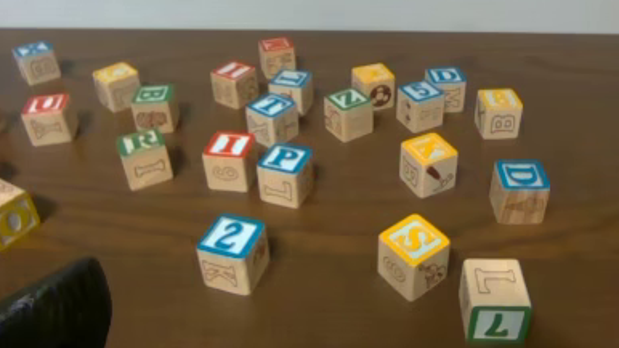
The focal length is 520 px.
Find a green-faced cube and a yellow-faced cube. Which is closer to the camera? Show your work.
Green-faced cube: at (347, 105), depth ≈ 41.1 cm
Yellow-faced cube: at (411, 242), depth ≈ 28.1 cm
Compare the depths: 28.1 < 41.1
Closer: yellow-faced cube
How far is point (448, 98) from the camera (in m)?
0.441
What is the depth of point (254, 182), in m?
0.371
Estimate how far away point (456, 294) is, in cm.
28.9
